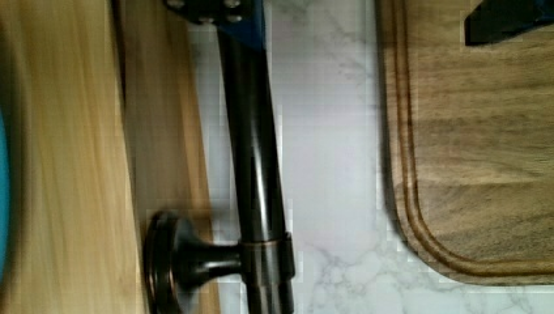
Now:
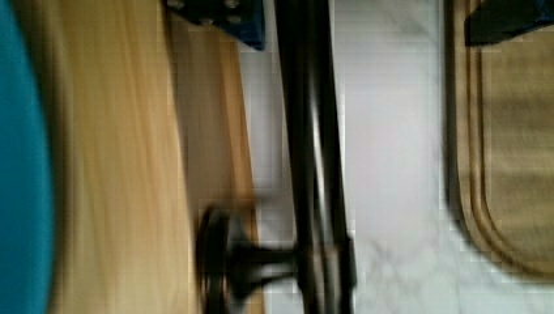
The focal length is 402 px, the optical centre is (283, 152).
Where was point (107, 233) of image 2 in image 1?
[61, 223]
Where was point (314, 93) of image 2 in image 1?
[252, 106]
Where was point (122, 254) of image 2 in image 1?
[73, 242]
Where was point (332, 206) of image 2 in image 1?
[270, 205]
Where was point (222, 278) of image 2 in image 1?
[169, 269]
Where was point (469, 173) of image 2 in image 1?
[403, 182]
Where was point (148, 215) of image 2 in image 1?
[97, 206]
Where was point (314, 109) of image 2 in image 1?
[252, 119]
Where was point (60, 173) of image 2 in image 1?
[20, 170]
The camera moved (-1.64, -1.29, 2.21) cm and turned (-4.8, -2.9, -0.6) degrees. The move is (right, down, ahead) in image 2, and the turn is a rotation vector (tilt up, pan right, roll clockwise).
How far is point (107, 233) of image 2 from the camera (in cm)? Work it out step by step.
Match in image 1: (61, 223)
Lens distortion: small
Corrected for the turn = (61, 223) rotated by (4.8, 2.9, 0.6) degrees = (89, 185)
Disparity in y = 185 − 233 = -48 px
Pixels from centre = 185 − 152 = 33 px
Depth = (focal length × move down − pixels from centre × move ahead) ÷ disparity = (402 × (-1.29) − 33 × 2.21) ÷ (-48) = (-518.58 − 72.93) ÷ (-48) = -591.51 ÷ (-48) = 12.3 cm
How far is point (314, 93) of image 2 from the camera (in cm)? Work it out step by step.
Match in image 1: (252, 106)
Lens distortion: small
Corrected for the turn = (252, 106) rotated by (4.8, 2.9, 0.6) degrees = (273, 71)
Disparity in x = 273 − 314 = -41 px
Pixels from centre = 273 − 283 = -10 px
Depth = (focal length × move right − pixels from centre × move ahead) ÷ disparity = (402 × (-1.64) − (-10) × 2.21) ÷ (-41) = (-659.28 − (-22.1)) ÷ (-41) = -637.18 ÷ (-41) = 15.5 cm
